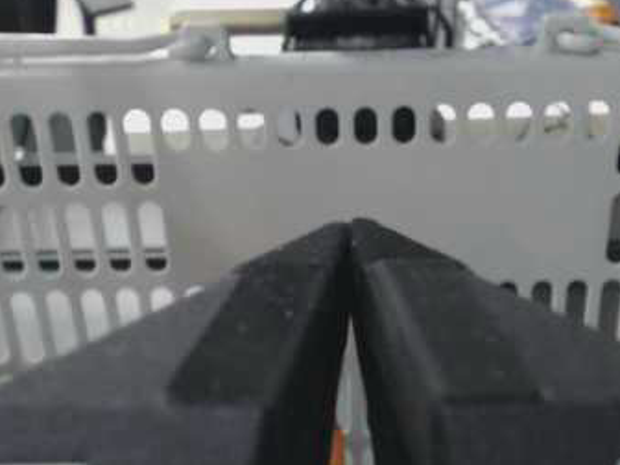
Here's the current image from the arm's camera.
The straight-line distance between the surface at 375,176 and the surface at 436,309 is 13.1 inches.
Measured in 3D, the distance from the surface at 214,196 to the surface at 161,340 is 13.8 inches.
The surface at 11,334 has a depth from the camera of 18.9 inches.
